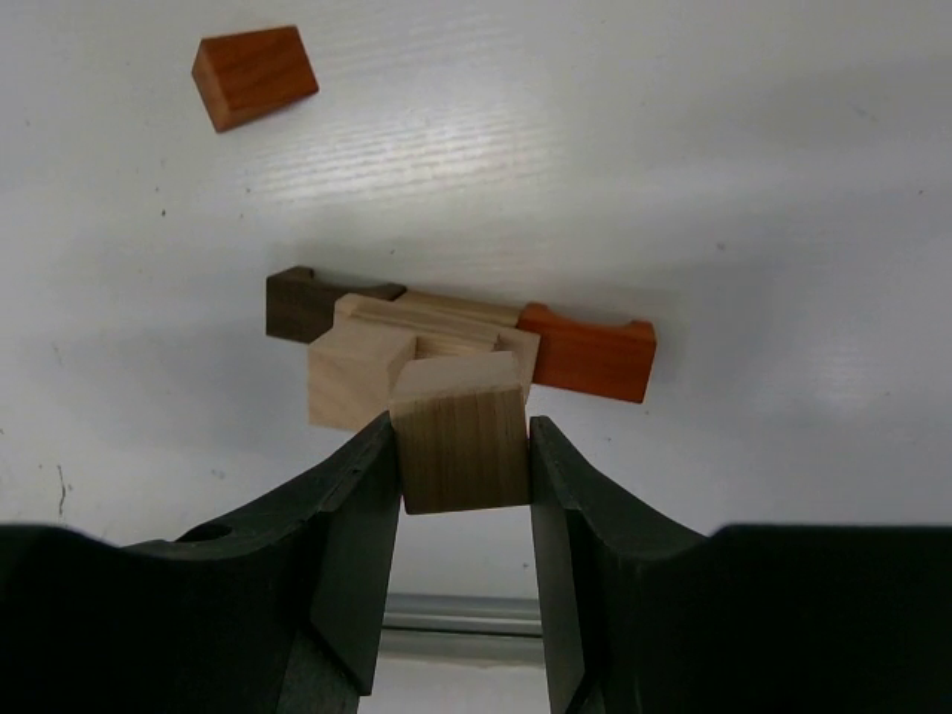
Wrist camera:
1. If the camera may only move in a straight line, which of the reddish-brown block near (249, 75) or the light tan cube near (457, 412) is the shorter trip to bump?
A) the light tan cube
B) the reddish-brown block
A)
2. Would turning the camera right reduce the error in centring the reddish-brown block near (249, 75)?
A) no
B) yes
A)
